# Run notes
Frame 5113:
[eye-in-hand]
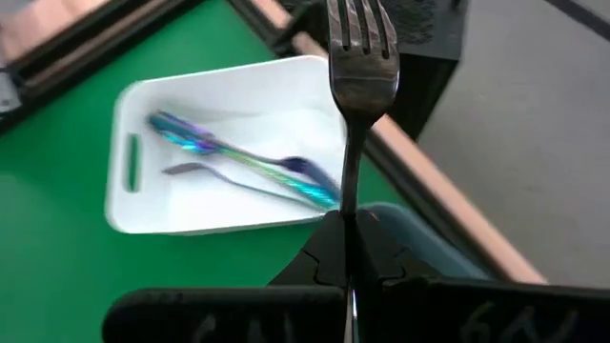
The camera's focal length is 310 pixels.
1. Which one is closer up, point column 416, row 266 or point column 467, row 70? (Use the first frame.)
Point column 416, row 266
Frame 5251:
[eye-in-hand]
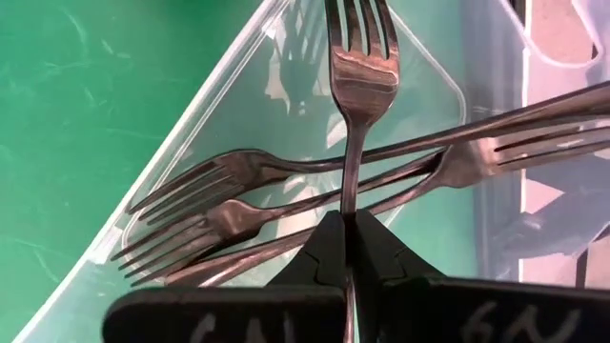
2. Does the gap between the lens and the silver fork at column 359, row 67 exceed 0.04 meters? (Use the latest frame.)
Yes
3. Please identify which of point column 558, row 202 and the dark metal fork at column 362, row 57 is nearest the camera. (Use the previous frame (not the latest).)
The dark metal fork at column 362, row 57
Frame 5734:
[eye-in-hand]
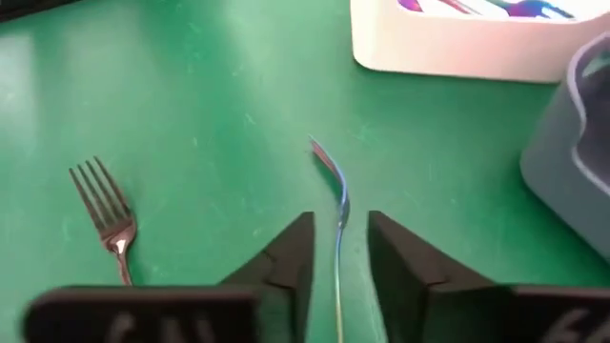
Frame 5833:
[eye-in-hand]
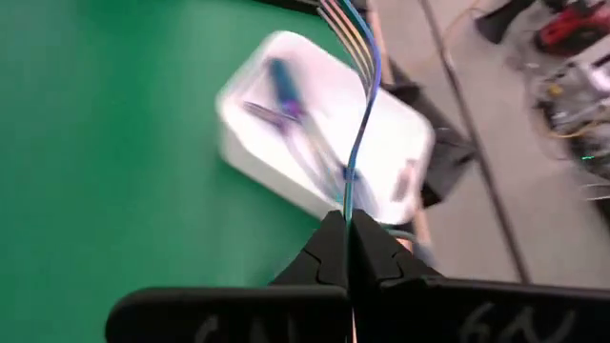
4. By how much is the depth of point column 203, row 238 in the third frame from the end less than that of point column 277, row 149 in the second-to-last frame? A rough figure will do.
0.09 meters
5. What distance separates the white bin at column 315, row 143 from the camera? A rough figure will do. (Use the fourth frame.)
0.36 meters
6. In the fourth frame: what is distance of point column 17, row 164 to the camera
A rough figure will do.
0.26 meters
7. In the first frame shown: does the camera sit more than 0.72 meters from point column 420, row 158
No
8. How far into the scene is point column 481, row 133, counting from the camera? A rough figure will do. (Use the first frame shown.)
1.17 meters
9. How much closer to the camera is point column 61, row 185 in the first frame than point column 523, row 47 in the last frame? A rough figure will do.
2.16 meters
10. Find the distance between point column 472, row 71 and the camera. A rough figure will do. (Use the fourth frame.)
2.11 meters
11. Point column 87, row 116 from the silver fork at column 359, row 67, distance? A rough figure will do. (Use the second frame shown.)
0.11 meters
